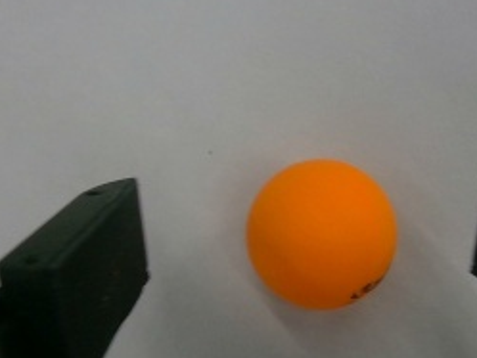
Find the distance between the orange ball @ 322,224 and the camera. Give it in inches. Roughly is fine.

I'd say 4 in.

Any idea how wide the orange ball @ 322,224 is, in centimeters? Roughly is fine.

4 cm

